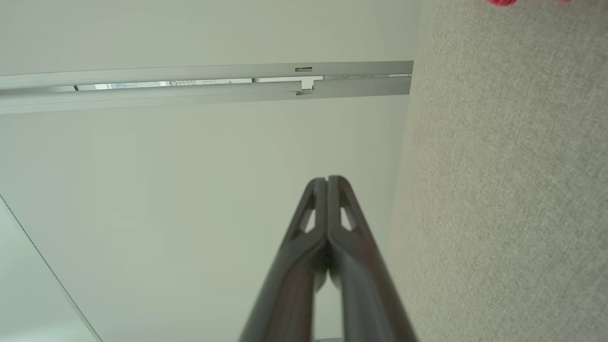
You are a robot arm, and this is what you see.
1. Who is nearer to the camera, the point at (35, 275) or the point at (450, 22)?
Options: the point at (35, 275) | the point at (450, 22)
the point at (450, 22)
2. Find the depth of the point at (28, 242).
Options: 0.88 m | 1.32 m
0.88 m
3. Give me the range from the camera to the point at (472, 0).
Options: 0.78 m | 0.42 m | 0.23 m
0.23 m
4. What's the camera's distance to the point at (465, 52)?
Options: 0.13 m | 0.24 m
0.24 m
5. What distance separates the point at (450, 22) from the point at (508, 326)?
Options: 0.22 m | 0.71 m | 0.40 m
0.22 m
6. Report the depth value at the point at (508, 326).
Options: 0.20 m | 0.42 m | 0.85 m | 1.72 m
0.20 m
